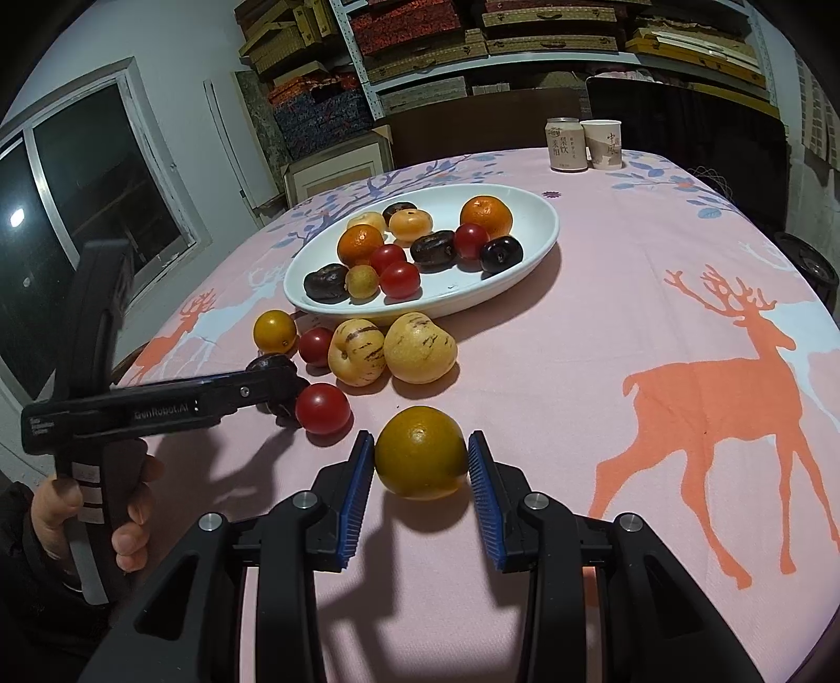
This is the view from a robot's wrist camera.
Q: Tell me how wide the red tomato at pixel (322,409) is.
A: ~30 mm
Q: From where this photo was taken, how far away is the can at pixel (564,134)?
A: ~371 mm
